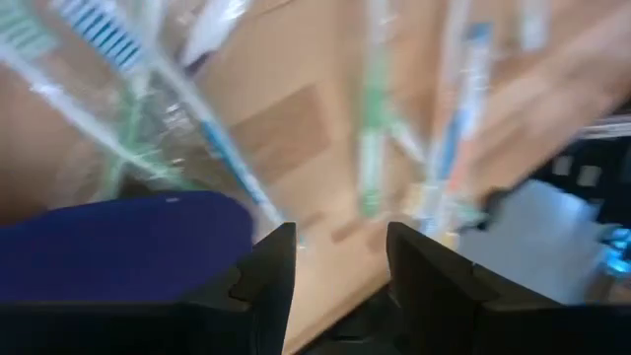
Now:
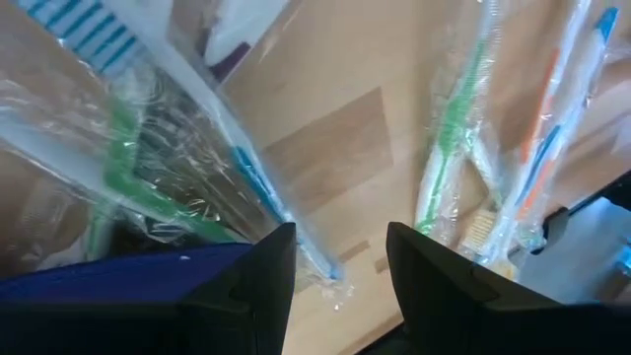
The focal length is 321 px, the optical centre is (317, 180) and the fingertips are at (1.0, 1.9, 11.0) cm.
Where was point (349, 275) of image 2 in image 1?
[308, 242]
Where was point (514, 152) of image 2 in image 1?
[430, 133]
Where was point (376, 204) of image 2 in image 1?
[323, 177]
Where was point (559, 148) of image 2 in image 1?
[472, 131]
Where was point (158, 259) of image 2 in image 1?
[148, 201]
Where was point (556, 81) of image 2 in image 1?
[451, 77]
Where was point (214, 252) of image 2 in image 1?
[193, 196]
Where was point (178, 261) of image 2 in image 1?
[166, 202]
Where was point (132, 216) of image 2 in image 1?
[136, 169]
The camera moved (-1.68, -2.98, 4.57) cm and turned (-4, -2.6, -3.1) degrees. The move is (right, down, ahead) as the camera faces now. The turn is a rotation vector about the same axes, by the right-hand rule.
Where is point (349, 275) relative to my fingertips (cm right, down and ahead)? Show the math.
Match in image 1: (308, 242)
Lens distortion: small
With the camera's turn undone = (308, 242) rotated by (4, 2.6, 3.1) degrees = (320, 219)
Shift in y = 219 - 275 = -56 px
Pixels from centre = 219 - 180 = 39 px
Depth = (focal length * move down - pixels from centre * move ahead) / shift = (321 * (-2.98) - 39 * 4.57) / (-56) = (-956.58 - 178.23) / (-56) = -1134.81 / (-56) = 20.3 cm
Right of the camera = (x - centre x) * depth / focal length = (349 - 317) * 20.3 / 321 = 2.0 cm
Down from the camera = (y - centre y) * depth / focal length = (275 - 180) * 20.3 / 321 = 6.0 cm
Offset = (right, down, depth) - fingertips = (2.0, 6.0, 20.3) - (1.0, 1.9, 11.0) = (1.0, 4.1, 9.3) cm
Between the fingers? no
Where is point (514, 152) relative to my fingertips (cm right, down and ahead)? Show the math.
Match in image 1: (430, 133)
Lens distortion: small
With the camera's turn undone = (430, 133) rotated by (4, 2.6, 3.1) degrees = (451, 116)
Shift in x = 451 - 514 = -63 px
Pixels from centre = 451 - 317 = 134 px
Depth = (focal length * move right - pixels from centre * move ahead) / shift = (321 * (-1.68) - 134 * 4.57) / (-63) = (-539.28 - 612.38) / (-63) = -1151.66 / (-63) = 18.3 cm
Right of the camera: about 11.4 cm
Down from the camera: about -1.6 cm
Offset = (right, down, depth) - fingertips = (11.4, -1.6, 18.3) - (1.0, 1.9, 11.0) = (10.4, -3.5, 7.3) cm
Between the fingers? no
